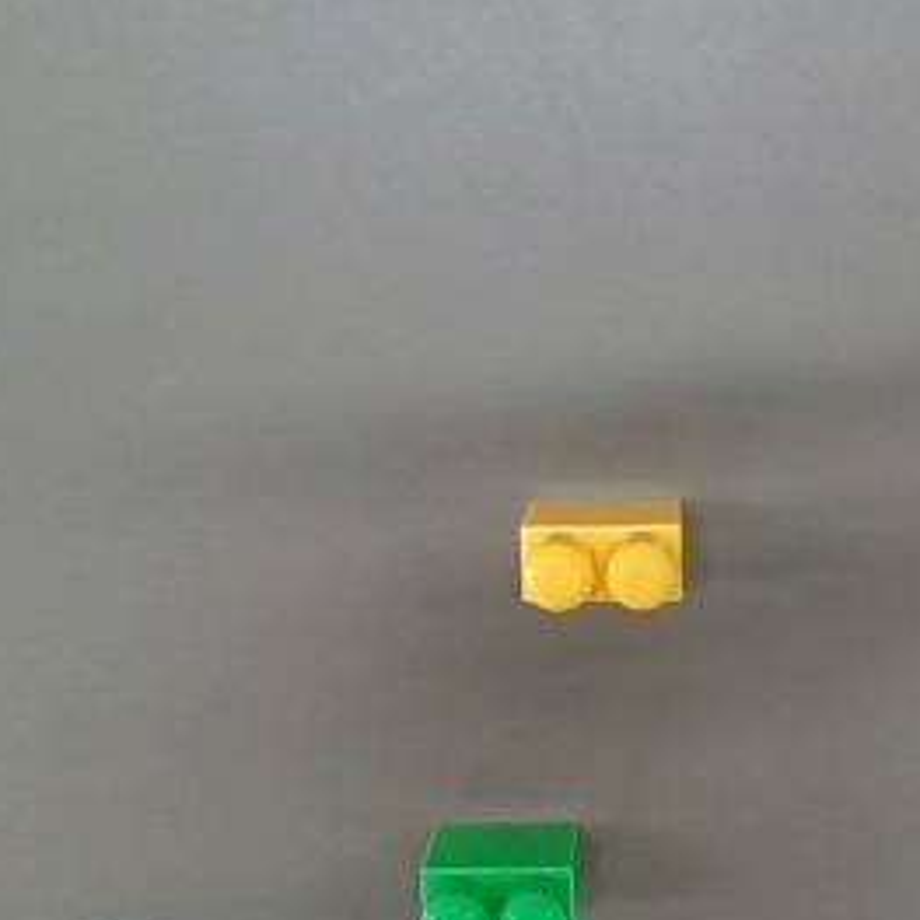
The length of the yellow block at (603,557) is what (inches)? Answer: It's 2.3 in long.
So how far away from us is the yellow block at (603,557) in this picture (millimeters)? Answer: Somewhere near 517 mm.
